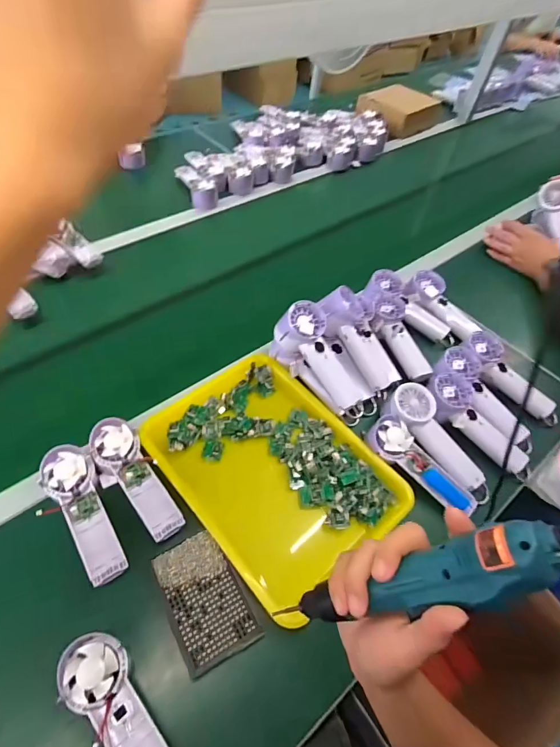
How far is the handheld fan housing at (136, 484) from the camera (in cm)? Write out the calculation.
Opposite edges: (99, 421), (167, 539)
Physical span ≈ 17.9 cm
Span in pixels = √((167 - 99)² + (539 - 421)²) = 136 px
Focal length ≈ 400 px
Distance from the camera = focal length × physical span / span in pixels = 400 × 17.9 / 136 = 52.6 cm
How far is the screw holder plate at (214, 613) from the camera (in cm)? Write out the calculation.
Opposite edges: (174, 546), (229, 657)
Physical span ≈ 14.5 cm
Span in pixels = √((229 - 174)² + (657 - 546)²) = 124 px
Distance from the camera = focal length × physical span / span in pixels = 400 × 14.5 / 124 = 46.8 cm
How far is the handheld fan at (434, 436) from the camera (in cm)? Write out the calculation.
Opposite edges: (390, 393), (488, 490)
Physical span ≈ 20.6 cm
Span in pixels = √((488 - 390)² + (490 - 393)²) = 138 px
Distance from the camera = focal length × physical span / span in pixels = 400 × 20.6 / 138 = 59.7 cm
